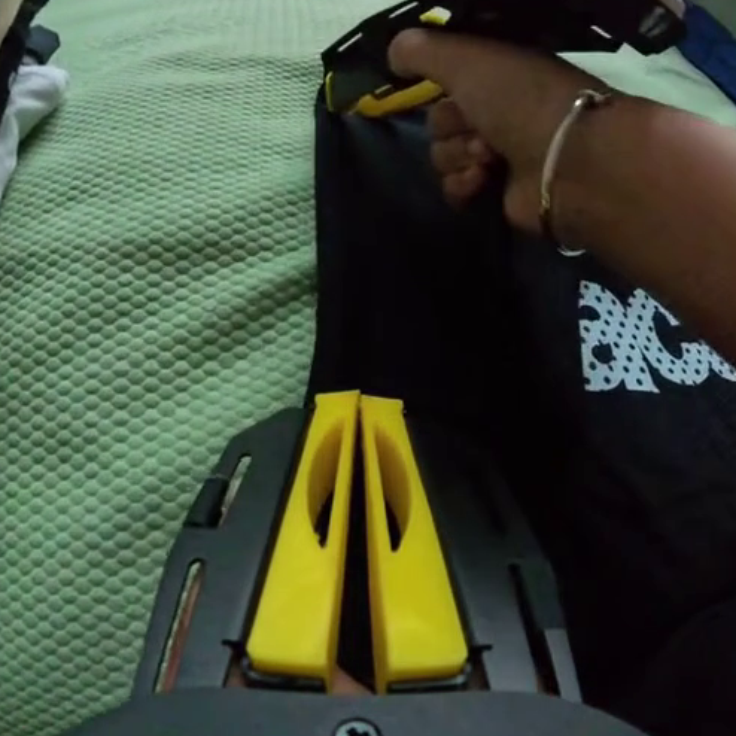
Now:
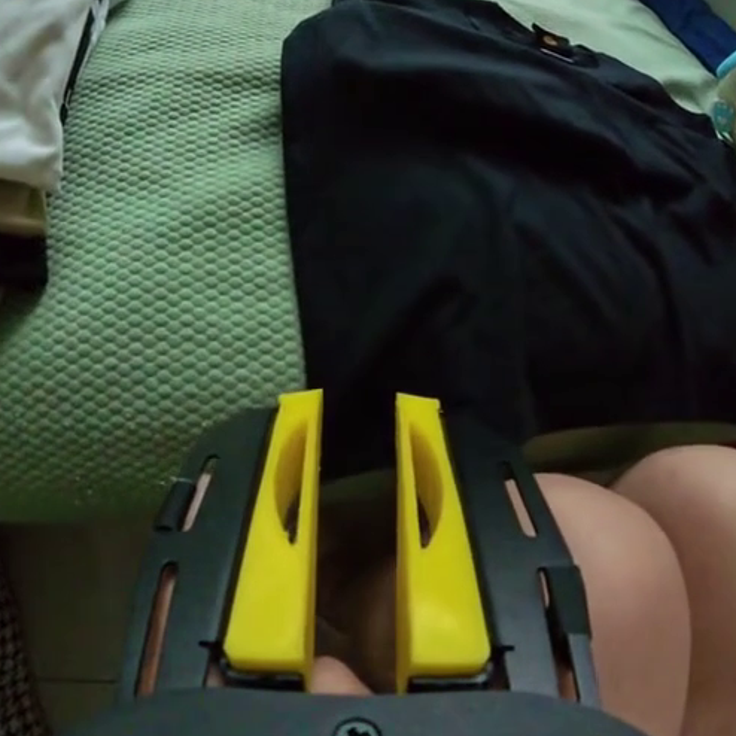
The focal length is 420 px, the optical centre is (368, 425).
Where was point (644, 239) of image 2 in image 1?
[730, 406]
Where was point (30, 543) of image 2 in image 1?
hidden
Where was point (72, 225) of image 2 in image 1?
out of view
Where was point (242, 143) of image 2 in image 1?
[192, 366]
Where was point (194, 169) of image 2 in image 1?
[127, 423]
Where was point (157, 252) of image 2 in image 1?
[93, 570]
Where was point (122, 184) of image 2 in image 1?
[38, 449]
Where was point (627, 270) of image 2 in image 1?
[714, 469]
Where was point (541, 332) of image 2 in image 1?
[608, 607]
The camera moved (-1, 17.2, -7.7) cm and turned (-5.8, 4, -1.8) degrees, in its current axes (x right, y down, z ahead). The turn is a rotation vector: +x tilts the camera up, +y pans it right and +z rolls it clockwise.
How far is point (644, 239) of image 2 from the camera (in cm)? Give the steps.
Same point in image 1: (730, 406)
Lens distortion: too large to triangulate
Estimated depth ~ 38.4 cm
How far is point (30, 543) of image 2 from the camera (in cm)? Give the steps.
Same point in image 1: hidden, so can't triangulate
Estimated depth ~ 67.2 cm
